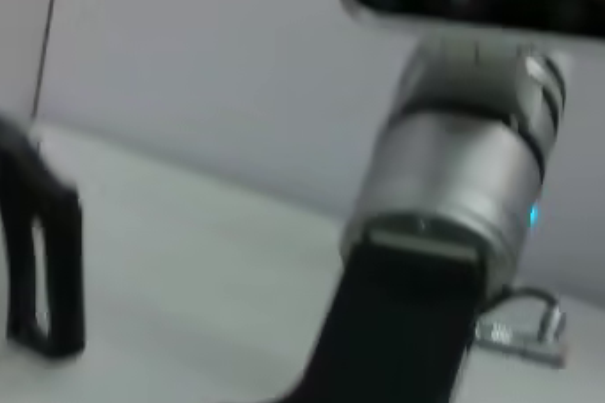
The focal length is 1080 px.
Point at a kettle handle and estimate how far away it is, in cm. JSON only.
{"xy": [31, 194], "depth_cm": 50.2}
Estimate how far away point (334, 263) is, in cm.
80.4
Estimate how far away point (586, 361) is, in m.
0.75
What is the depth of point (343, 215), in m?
0.90
